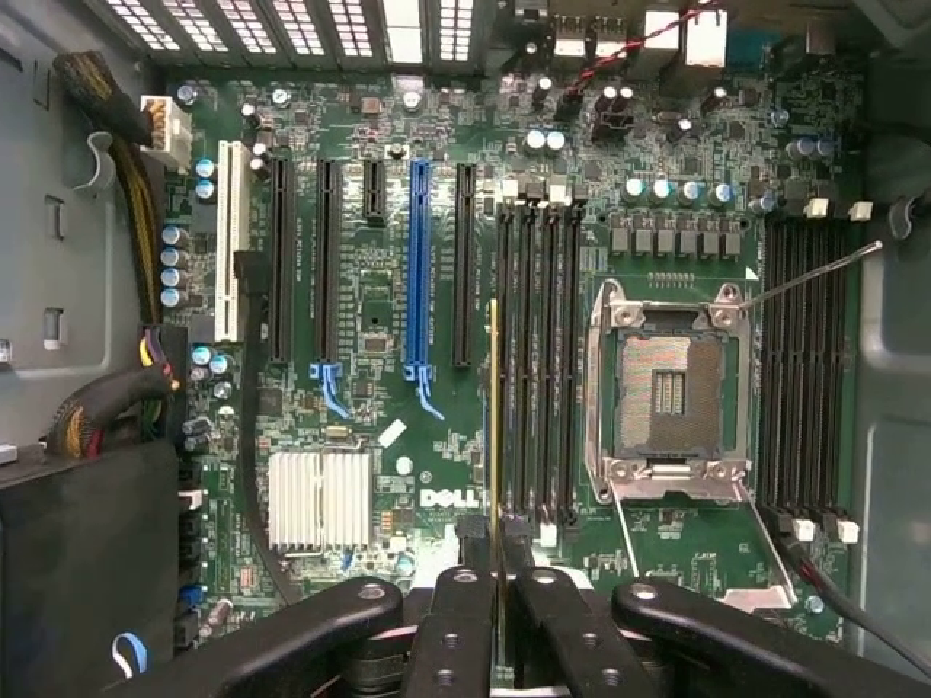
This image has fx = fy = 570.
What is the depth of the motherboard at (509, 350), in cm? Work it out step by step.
Actual size ≈ 30.8 cm
Endpoints: (189, 345), (853, 356)
Size in pixels = √((853 - 189)² + (356 - 345)²) = 664 px
Distance from the camera = focal length × actual size / size in pixels = 570 × 30.8 / 664 = 26.4 cm
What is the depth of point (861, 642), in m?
0.265
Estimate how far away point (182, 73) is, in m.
0.255
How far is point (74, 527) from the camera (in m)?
0.169
